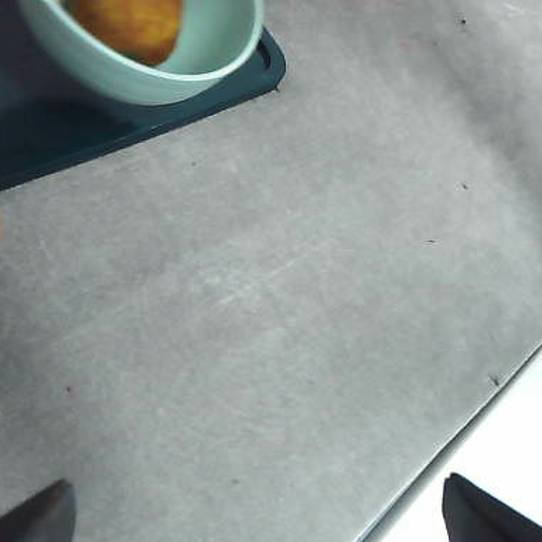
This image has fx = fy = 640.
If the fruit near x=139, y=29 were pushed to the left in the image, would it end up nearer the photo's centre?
no
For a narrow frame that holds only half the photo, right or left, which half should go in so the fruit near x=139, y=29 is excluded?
right
